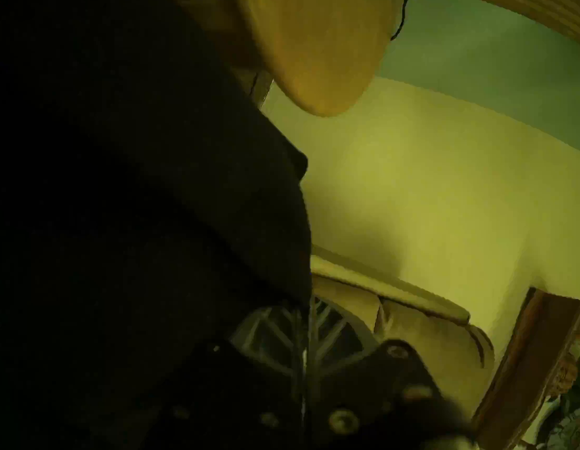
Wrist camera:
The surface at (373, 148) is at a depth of 0.980 meters.
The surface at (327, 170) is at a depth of 1.028 meters.
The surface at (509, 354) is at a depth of 0.730 meters.
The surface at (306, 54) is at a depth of 0.200 meters.
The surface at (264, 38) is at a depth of 0.157 meters.
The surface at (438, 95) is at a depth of 0.921 meters.
